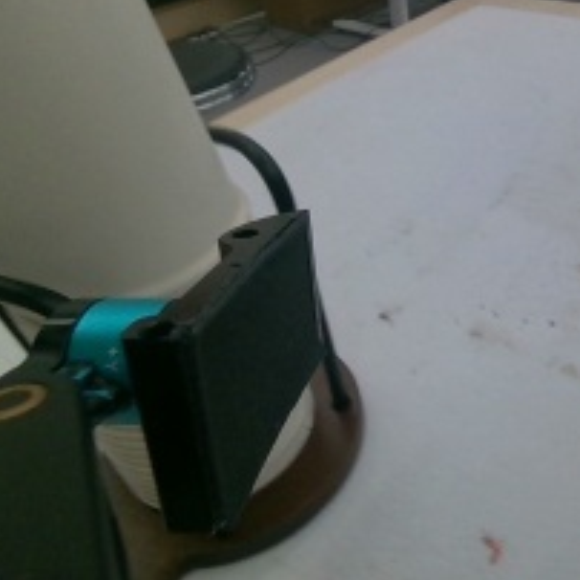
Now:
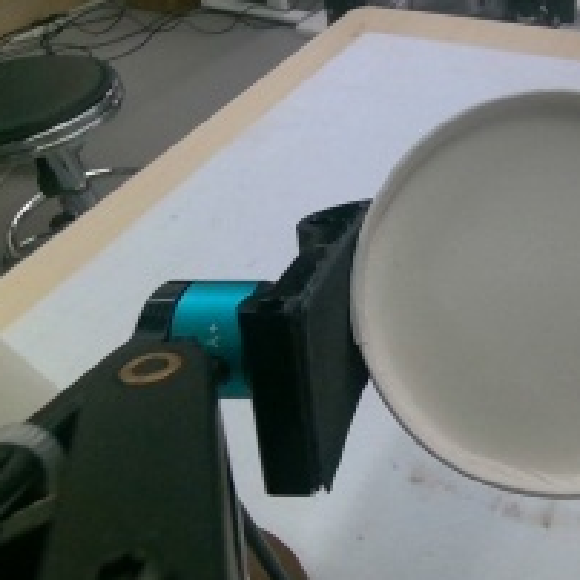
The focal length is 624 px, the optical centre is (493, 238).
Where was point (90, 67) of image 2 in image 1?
[230, 50]
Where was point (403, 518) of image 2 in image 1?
[458, 362]
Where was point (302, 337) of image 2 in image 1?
on the gripper
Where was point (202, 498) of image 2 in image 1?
on the gripper
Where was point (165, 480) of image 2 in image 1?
on the gripper
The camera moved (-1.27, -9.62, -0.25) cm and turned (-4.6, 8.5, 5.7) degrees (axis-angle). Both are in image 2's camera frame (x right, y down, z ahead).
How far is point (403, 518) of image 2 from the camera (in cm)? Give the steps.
In image 1: (458, 362)
Lens distortion: small
Without the rotation = (458, 362) rotated by (4.6, -8.5, -5.7) degrees = (375, 320)
Parallax in y = 320 − 518 = -198 px
Pixels from centre = 320 − 238 = 82 px
Depth = (focal length × move down − pixels from centre × move ahead) / parallax = (624 × (-9.62) − 82 × (-0.25)) / (-198) = (-6002.88 − (-20.5)) / (-198) = -5982.38 / (-198) = 30.2 cm
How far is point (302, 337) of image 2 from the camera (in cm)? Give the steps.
In image 1: it moves with the camera, so can't triangulate
Estimated depth ≈ 7.1 cm
